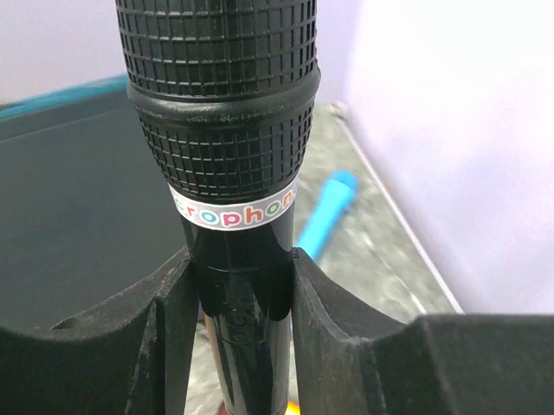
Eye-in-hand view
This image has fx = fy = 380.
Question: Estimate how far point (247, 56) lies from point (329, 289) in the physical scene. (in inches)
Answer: 2.3 in.

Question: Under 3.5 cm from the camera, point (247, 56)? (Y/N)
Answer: N.

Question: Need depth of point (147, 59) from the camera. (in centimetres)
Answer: 7.5 cm.

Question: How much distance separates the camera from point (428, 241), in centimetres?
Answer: 59.4 cm.

